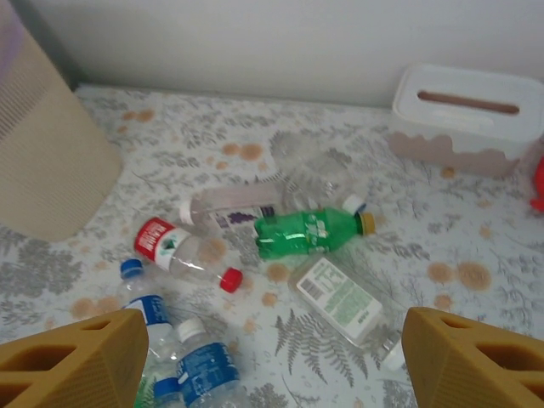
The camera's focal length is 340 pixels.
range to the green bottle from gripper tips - 0.341 m
